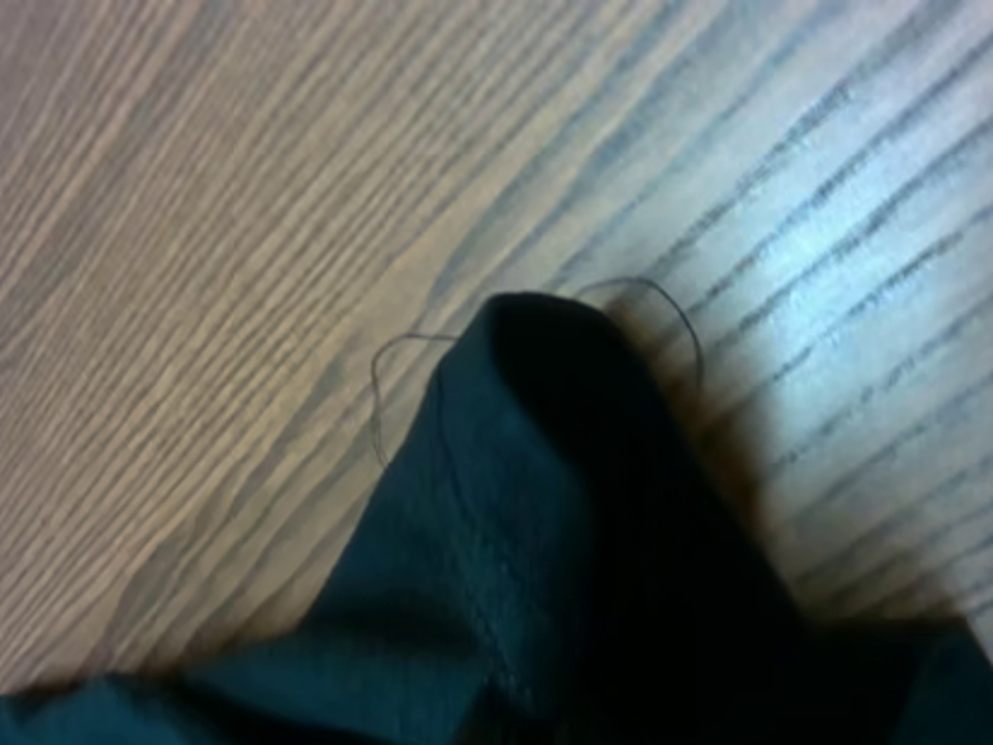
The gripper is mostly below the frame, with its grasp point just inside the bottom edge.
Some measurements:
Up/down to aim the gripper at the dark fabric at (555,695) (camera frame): up
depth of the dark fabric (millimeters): 84
